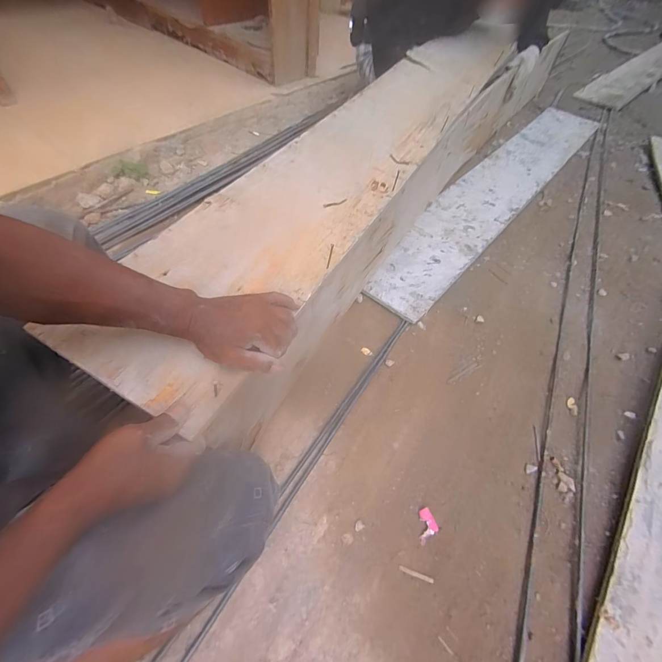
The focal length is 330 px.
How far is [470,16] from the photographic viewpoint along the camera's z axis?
44.60 inches

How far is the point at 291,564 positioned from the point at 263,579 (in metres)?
0.045

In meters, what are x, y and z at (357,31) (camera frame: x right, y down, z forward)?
(0.104, -1.154, 1.265)

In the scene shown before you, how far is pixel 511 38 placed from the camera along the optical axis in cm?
113.9

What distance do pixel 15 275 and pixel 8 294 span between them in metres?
0.018

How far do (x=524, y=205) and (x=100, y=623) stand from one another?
1.381m

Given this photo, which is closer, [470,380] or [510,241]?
[470,380]

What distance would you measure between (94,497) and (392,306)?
2.202ft

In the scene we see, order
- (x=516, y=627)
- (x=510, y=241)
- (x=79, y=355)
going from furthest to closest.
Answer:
(x=510, y=241)
(x=516, y=627)
(x=79, y=355)

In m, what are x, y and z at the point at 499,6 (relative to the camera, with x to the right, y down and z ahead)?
(0.559, -1.077, 1.089)

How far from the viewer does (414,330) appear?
2.595 ft

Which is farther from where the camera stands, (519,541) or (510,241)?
(510,241)

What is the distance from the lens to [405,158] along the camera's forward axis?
2.278ft

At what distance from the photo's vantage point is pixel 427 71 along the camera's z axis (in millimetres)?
951

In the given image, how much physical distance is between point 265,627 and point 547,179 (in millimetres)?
1541

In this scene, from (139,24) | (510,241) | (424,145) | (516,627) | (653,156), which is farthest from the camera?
(139,24)

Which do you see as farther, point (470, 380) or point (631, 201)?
point (631, 201)

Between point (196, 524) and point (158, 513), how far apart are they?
0.039 m

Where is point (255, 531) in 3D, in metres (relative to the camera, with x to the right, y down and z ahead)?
(-0.083, 0.221, 0.362)

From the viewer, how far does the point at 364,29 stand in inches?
49.79

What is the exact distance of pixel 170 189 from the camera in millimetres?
1050

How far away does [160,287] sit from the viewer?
353 millimetres

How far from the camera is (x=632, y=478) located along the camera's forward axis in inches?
24.65
